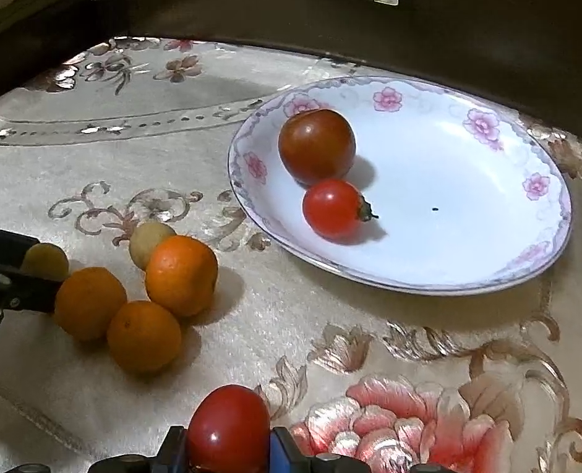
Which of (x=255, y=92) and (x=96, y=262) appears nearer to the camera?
(x=96, y=262)

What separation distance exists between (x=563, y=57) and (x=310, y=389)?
11.03 inches

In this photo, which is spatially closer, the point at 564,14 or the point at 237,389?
the point at 237,389

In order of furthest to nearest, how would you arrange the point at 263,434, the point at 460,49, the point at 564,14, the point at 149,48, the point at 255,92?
the point at 149,48 > the point at 255,92 > the point at 460,49 > the point at 564,14 > the point at 263,434

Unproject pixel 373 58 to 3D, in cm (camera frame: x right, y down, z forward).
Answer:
(6.7, -14.1, 33.9)

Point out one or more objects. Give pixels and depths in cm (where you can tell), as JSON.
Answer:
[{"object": "pale round fruit", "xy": [148, 242], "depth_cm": 20.9}, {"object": "brownish fruit", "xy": [47, 260], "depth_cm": 19.9}, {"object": "orange", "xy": [182, 274], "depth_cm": 18.2}, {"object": "plate", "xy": [509, 262]}]

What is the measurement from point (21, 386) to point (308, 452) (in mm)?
130

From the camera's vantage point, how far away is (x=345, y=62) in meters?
0.35

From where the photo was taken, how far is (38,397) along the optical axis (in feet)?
0.55

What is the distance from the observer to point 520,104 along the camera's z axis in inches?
11.91

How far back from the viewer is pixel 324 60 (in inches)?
13.82

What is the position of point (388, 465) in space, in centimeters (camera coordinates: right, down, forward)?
(3.8, 8.2, 15.1)

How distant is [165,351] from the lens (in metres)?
0.17

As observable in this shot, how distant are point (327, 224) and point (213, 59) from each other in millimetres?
233

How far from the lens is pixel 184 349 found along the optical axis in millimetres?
187

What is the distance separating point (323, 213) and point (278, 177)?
0.05m

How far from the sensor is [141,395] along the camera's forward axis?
0.17 m

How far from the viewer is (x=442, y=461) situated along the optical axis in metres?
0.15
